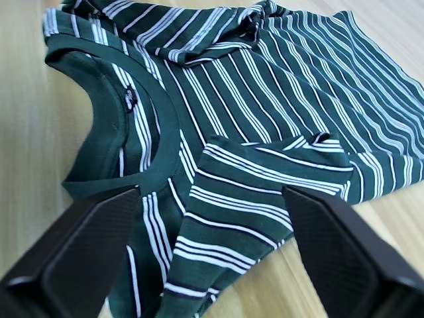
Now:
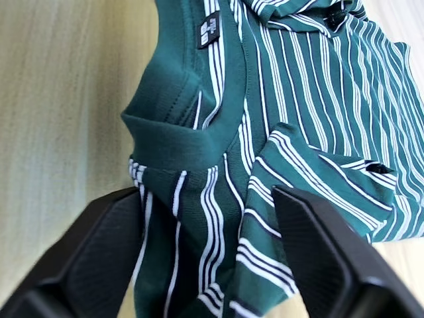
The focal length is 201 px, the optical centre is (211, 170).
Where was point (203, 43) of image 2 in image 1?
[129, 108]
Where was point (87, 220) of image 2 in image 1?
on the gripper
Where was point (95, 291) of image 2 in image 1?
on the gripper
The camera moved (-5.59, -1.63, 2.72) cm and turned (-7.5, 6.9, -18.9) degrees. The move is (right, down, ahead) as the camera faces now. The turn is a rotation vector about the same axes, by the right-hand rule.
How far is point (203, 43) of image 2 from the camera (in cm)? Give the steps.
Match in image 1: (129, 108)
Lens distortion: small
Corrected for the turn = (129, 108) rotated by (7.5, -6.9, 18.9) degrees = (126, 43)
Parallax in x = 126 − 203 = -77 px
Pixels from centre = 126 − 211 = -85 px
Depth = (focal length × move right − pixels from centre × move ahead) / parallax = (201 × (-5.59) − (-85) × 2.72) / (-77) = (-1123.59 − (-231.2)) / (-77) = -892.39 / (-77) = 11.6 cm
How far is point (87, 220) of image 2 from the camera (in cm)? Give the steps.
Match in image 1: it moves with the camera, so can't triangulate
Depth ≈ 6.4 cm
